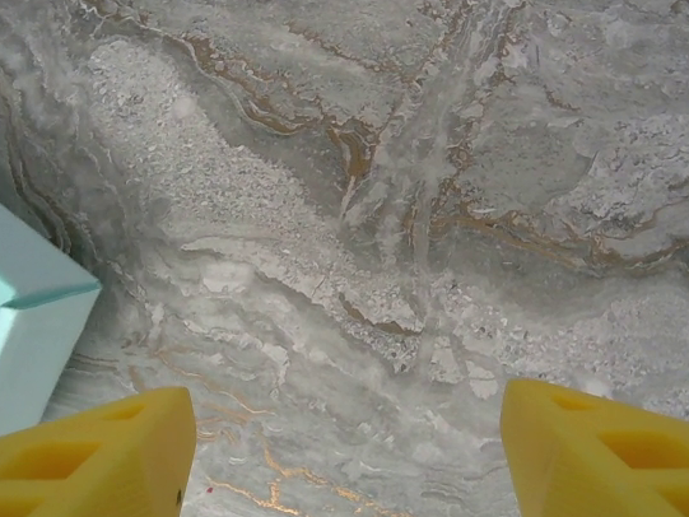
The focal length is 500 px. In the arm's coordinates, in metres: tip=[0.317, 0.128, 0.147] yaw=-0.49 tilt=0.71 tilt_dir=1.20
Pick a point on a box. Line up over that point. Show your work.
Box: at (13, 299)
Spot straight below the gripper: (379, 375)
Gap right in the image: about -0.118 m
Gap up in the image: about 0.029 m
Image right, in the arm's axes = (cos(yaw), sin(yaw)) = (cos(-0.49), sin(-0.49)) = (0.882, -0.471)
Image up, in the arm's axes = (-sin(yaw), cos(yaw)) = (0.471, 0.882)
Move = gap right * image right + gap up * image up = -0.118 * (0.882, -0.471) + 0.029 * (0.471, 0.882) = (-0.090, 0.081) m
Goal = tip + move = (0.317, 0.128) + (-0.090, 0.081) = (0.227, 0.209) m
Distance to move = sqrt((-0.090)^2 + 0.081^2) = 0.121 m
Lined up before the move (within 0.02 m)? 0.121 >= 0.02, so no
